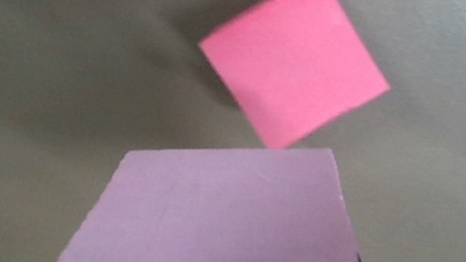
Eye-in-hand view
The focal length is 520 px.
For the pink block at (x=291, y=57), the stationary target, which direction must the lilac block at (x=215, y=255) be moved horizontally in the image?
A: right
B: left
A

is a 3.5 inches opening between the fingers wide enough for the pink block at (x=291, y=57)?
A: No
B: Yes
B

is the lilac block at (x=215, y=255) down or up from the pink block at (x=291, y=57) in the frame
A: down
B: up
A

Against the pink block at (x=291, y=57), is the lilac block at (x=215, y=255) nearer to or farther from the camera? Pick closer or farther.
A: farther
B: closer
B

